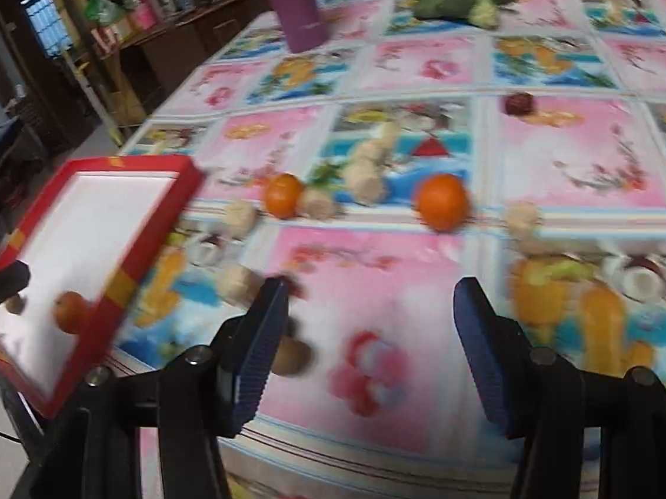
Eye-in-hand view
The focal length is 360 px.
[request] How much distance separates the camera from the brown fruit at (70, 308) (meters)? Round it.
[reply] About 0.20m.
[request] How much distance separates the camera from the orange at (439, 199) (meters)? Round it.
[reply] About 0.20m.
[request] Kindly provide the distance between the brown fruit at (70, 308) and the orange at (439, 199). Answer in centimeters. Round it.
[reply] 28cm
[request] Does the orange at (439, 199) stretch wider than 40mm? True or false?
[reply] false
